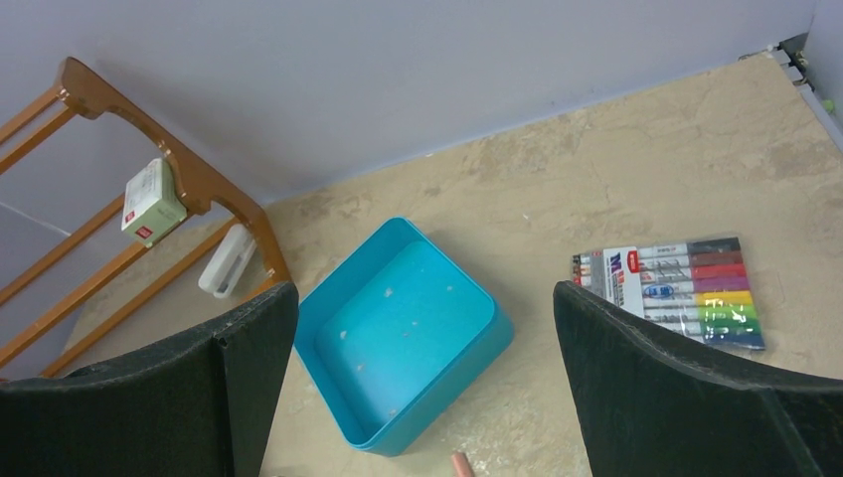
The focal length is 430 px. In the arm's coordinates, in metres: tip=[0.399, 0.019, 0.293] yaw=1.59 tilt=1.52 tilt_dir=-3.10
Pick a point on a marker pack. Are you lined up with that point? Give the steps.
Marker pack: at (677, 283)
Spot straight below the gripper: (570, 442)
Offset right in the image ≈ 0.116 m
Offset up in the image ≈ 0.116 m
Image right, in the arm's axes = (cos(yaw), sin(yaw)) = (cos(1.59), sin(1.59)) = (-0.019, 1.000)
Image up, in the arm's axes = (-sin(yaw), cos(yaw)) = (-1.000, -0.019)
Move = offset right × image right + offset up × image up = 0.116 × (-0.019, 1.000) + 0.116 × (-1.000, -0.019) = (-0.118, 0.114) m
New position = tip + move = (0.399, 0.019) + (-0.118, 0.114) = (0.281, 0.133) m
Distance to move = √((-0.118)² + 0.114²) = 0.164 m
Lined up (within 0.02 m)? 0.164 ≥ 0.02, so no
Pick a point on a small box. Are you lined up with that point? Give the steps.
Small box: at (153, 209)
Spot straight below the gripper: (570, 442)
Offset right in the image ≈ -0.354 m
Offset up in the image ≈ 0.221 m
Image right, in the arm's axes = (cos(yaw), sin(yaw)) = (cos(1.59), sin(1.59)) = (-0.019, 1.000)
Image up, in the arm's axes = (-sin(yaw), cos(yaw)) = (-1.000, -0.019)
Move = offset right × image right + offset up × image up = -0.354 × (-0.019, 1.000) + 0.221 × (-1.000, -0.019) = (-0.214, -0.358) m
New position = tip + move = (0.399, 0.019) + (-0.214, -0.358) = (0.185, -0.339) m
Distance to move = √((-0.214)² + (-0.358)²) = 0.417 m
Lined up (within 0.02 m)? 0.417 ≥ 0.02, so no
